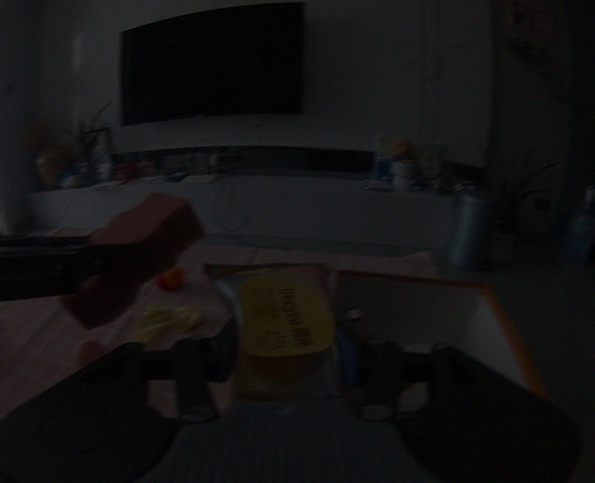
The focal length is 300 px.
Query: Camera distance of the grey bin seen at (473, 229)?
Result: 4.4 feet.
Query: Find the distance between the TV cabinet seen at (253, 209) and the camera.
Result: Around 5.5 feet.
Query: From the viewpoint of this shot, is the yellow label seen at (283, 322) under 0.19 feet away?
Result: nope
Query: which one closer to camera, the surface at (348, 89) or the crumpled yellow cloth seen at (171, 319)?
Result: That would be the crumpled yellow cloth seen at (171, 319).
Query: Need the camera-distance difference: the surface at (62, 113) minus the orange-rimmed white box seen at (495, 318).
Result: It's 4.8 feet farther away.
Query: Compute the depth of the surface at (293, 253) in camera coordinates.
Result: About 2.2 feet from the camera.
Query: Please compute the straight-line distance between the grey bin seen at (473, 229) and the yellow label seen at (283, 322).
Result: Roughly 5.0 feet in a straight line.
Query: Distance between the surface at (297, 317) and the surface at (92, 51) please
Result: 8.4 feet or so.
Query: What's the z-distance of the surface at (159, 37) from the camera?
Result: I'd estimate 4.7 feet.
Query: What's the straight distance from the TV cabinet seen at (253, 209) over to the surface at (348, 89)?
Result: ~2.9 feet
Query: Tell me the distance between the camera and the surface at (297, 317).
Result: 0.5 feet from the camera.
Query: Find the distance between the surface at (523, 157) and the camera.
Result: The camera is 5.2 feet from the surface at (523, 157).
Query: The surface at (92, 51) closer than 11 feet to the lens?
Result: yep
